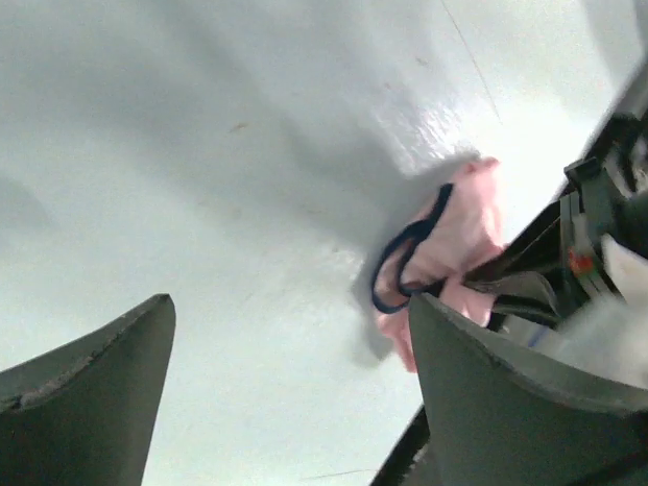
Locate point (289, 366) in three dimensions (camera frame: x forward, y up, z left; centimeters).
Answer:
(24.2, -6.7, 1.9)

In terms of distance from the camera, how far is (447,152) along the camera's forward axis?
27.0 cm

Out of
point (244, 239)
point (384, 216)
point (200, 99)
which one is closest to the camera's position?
point (200, 99)

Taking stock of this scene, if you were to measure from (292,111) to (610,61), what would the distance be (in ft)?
0.972

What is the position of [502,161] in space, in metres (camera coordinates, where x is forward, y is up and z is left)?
(0.307, 0.055, -0.119)

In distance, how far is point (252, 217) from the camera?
0.200 m

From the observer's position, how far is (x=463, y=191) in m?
0.281

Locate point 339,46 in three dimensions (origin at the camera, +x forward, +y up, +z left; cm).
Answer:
(20.2, 8.8, -0.7)

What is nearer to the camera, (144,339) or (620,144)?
(144,339)

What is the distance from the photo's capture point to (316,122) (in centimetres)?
20.6

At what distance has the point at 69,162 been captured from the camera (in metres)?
0.148

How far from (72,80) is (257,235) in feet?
0.311

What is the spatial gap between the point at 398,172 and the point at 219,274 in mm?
114

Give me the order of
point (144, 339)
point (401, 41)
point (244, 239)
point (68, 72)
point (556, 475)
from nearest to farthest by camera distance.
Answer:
point (556, 475)
point (144, 339)
point (68, 72)
point (244, 239)
point (401, 41)

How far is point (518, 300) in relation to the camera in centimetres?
24.2

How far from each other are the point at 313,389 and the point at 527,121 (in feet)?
0.745

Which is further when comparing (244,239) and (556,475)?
(244,239)

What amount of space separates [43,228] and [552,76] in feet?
1.053

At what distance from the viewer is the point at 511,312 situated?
249 mm

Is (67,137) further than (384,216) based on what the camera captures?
No

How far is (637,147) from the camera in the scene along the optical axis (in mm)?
410

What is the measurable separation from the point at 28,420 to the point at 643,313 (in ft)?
0.615

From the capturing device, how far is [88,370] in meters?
0.084
